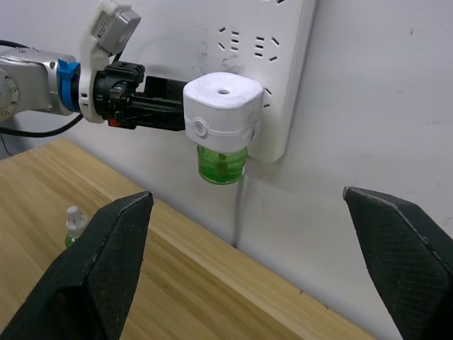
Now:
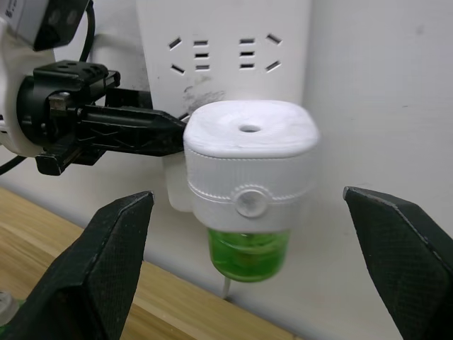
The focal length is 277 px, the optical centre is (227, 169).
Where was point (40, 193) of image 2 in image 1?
[106, 153]
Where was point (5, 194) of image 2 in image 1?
[80, 152]
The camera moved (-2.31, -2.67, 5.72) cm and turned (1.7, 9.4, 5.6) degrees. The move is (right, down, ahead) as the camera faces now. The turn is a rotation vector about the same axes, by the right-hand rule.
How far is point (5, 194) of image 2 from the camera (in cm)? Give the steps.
Same point in image 1: (80, 152)
Lens distortion: too large to triangulate
Estimated depth ≈ 45.9 cm
